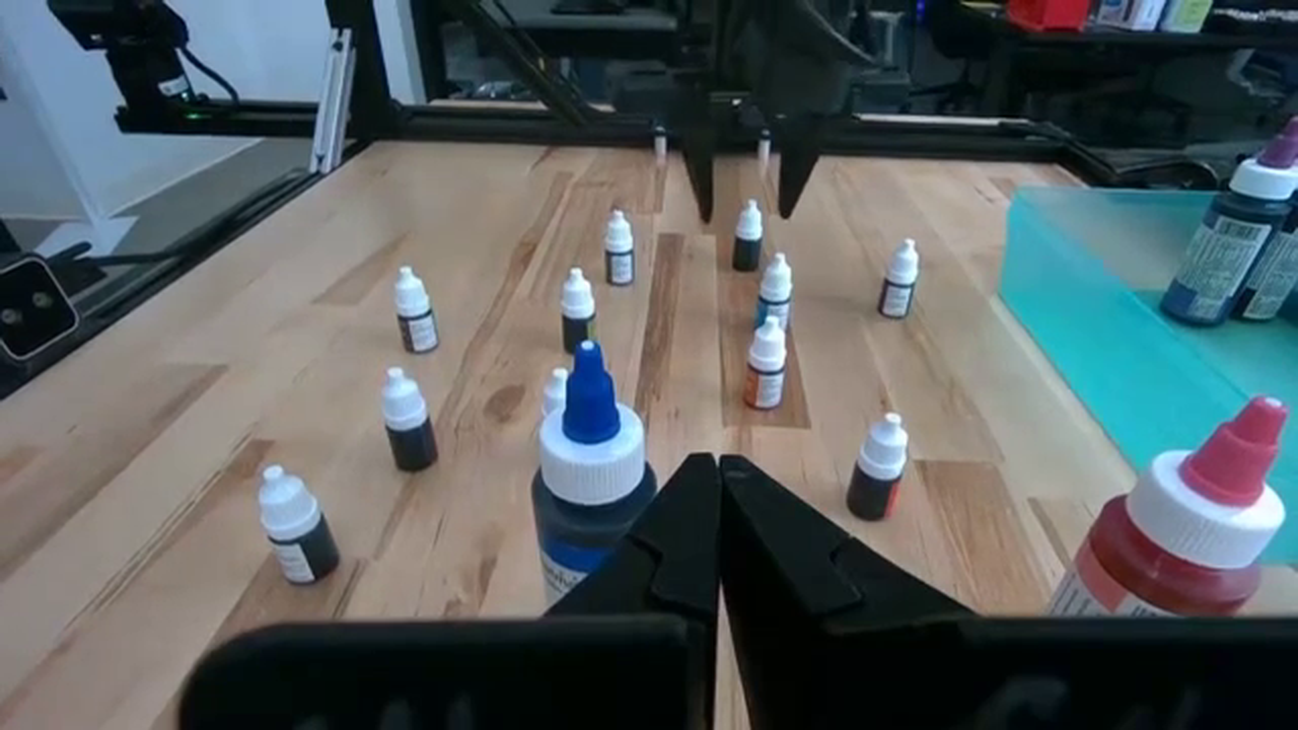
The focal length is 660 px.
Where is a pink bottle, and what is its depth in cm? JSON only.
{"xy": [1179, 536], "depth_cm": 15.5}
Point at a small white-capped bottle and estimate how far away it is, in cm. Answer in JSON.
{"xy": [763, 384], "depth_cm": 32.5}
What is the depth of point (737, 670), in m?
0.22
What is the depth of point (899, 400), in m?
0.34
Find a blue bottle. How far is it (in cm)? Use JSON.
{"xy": [1246, 213], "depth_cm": 37.1}
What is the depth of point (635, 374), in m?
0.36
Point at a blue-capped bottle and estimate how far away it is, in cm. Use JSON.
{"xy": [597, 483], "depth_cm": 16.7}
